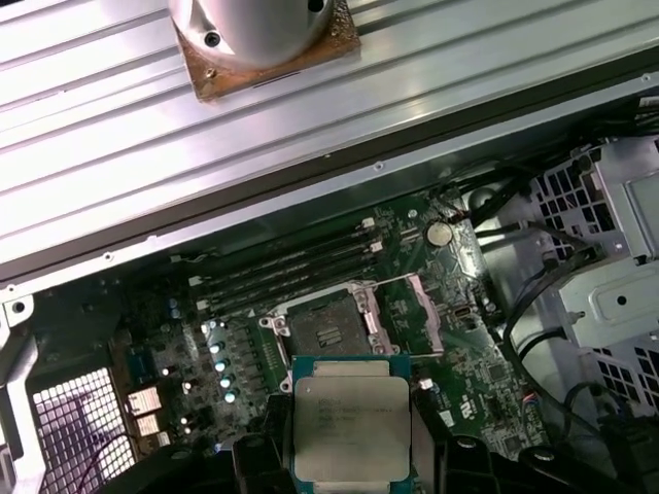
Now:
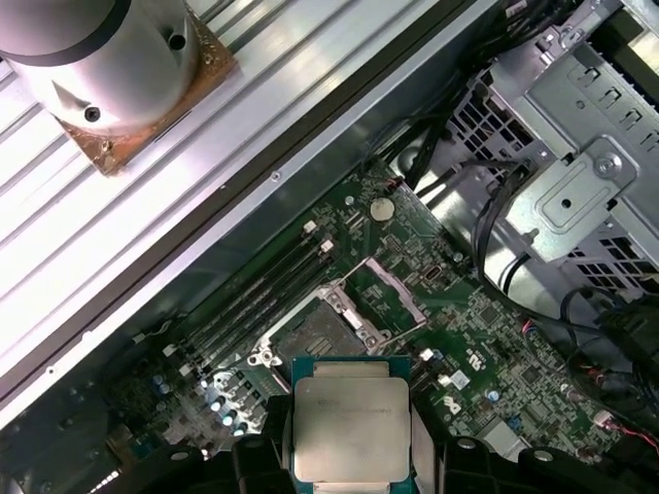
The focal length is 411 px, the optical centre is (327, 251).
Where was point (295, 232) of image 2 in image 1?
[350, 221]
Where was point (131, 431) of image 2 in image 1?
[131, 339]
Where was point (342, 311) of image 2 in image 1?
[364, 311]
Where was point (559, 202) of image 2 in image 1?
[616, 296]
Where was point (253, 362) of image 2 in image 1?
[264, 324]
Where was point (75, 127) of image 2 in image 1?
[190, 44]
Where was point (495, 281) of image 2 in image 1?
[515, 344]
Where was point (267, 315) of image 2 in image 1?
[294, 286]
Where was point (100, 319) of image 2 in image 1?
[169, 229]
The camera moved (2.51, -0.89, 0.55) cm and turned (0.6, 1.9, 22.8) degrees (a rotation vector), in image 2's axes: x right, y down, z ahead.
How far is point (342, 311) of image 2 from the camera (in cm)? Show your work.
Same point in image 1: (364, 311)
Lens distortion: small
Corrected for the turn = (364, 311) rotated by (-0.6, -1.9, -22.8) degrees = (372, 299)
Parallax in x = 372 - 342 = 30 px
Pixels from centre = 372 - 327 = 45 px
Depth = (focal length * move right - pixels from centre * move ahead) / parallax = (411 * 2.51 - 45 * 0.55) / 30 = (1031.61 - 24.75) / 30 = 1006.86 / 30 = 33.6 cm
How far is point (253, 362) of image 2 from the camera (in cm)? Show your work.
Same point in image 1: (264, 324)
Lens distortion: small
Corrected for the turn = (264, 324) rotated by (-0.6, -1.9, -22.8) degrees = (285, 350)
Parallax in x = 285 - 253 = 32 px
Pixels from centre = 285 - 327 = -42 px
Depth = (focal length * move right - pixels from centre * move ahead) / parallax = (411 * 2.51 - (-42) * 0.55) / 32 = (1031.61 - (-23.1)) / 32 = 1054.71 / 32 = 33.0 cm
